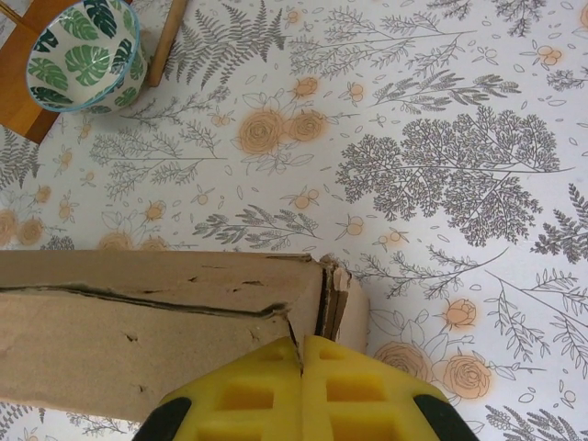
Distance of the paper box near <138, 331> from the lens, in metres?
The paper box near <138, 331> sits about 0.110 m away.

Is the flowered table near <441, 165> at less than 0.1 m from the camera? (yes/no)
No.

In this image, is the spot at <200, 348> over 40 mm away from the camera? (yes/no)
Yes.

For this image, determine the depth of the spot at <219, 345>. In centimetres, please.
I'd say 10.1 cm.

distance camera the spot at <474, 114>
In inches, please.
I'd estimate 10.7 in.

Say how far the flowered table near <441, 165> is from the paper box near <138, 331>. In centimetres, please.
Estimated: 23.5 cm.

